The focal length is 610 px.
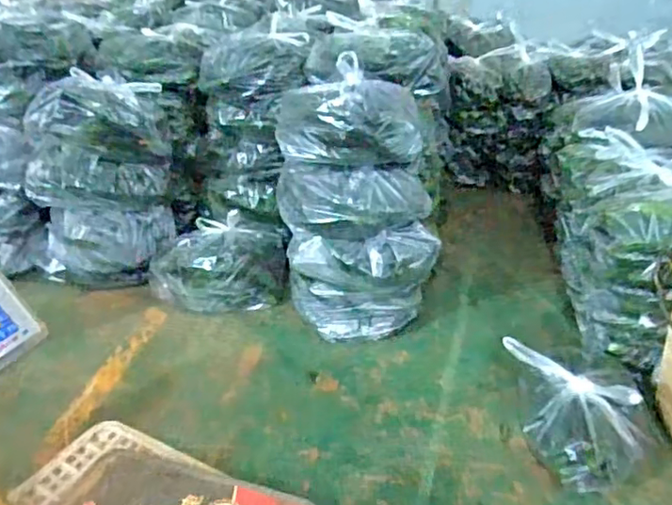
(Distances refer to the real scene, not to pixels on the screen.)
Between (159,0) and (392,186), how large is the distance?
5.222 ft

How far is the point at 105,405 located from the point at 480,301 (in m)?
1.007

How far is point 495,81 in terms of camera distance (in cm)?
208.3

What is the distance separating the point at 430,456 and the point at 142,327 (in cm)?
80.2

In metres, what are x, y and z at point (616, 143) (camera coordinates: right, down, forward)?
(0.686, -0.265, 1.478)

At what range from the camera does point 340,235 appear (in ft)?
4.734

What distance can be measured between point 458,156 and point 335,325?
100.9 centimetres

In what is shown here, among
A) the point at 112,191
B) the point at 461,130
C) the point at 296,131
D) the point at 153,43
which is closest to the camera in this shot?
the point at 296,131

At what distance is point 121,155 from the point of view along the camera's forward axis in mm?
1567

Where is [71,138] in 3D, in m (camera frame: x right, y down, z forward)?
(-0.666, -0.288, 1.523)

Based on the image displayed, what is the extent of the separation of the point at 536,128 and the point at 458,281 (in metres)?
0.687

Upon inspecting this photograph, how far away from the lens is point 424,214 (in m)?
1.454

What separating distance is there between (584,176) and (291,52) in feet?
2.752

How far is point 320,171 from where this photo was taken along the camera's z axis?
1.398 meters

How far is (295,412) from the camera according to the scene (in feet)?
4.267

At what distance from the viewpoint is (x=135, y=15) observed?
7.640 ft

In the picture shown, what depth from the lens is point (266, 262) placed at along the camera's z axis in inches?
62.06

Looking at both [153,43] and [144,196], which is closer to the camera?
[144,196]

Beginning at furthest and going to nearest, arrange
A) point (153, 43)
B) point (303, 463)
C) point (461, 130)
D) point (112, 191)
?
1. point (461, 130)
2. point (153, 43)
3. point (112, 191)
4. point (303, 463)

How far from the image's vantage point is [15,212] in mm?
1711

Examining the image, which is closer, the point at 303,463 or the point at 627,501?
the point at 627,501

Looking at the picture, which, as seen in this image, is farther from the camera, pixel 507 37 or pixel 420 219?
pixel 507 37

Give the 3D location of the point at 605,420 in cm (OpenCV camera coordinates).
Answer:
(49.2, 30.7, 110.5)
